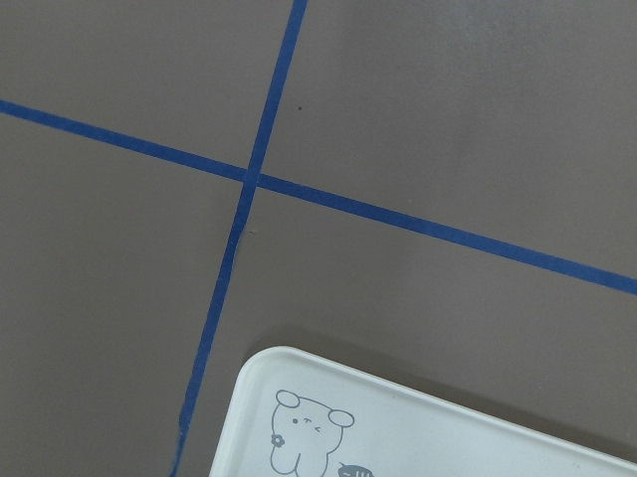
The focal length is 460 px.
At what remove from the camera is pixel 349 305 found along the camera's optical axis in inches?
13.11

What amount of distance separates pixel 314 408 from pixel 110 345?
167mm

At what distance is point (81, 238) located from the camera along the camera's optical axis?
14.14 inches

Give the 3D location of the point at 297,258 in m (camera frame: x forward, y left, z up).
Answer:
(0.336, 0.016, -0.016)

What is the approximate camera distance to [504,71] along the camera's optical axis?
1.010ft

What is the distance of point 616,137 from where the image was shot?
30.1 cm

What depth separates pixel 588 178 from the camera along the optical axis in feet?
1.000

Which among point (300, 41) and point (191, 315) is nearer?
point (300, 41)

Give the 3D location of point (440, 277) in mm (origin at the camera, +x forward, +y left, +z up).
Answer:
(323, -86, -29)

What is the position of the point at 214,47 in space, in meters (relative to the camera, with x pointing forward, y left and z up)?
(0.334, 0.076, 0.138)

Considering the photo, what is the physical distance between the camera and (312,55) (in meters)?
0.325

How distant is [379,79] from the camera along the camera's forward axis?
0.319 m

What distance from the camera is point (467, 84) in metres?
0.312

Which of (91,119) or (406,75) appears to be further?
(91,119)

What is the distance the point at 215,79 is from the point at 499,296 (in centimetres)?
25.5

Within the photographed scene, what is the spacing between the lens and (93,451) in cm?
37.0

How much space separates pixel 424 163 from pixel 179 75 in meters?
0.190

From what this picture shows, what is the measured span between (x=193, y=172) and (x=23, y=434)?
10.40 inches

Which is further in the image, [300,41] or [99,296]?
[99,296]

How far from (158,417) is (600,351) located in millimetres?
327

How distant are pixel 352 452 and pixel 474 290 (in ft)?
0.486
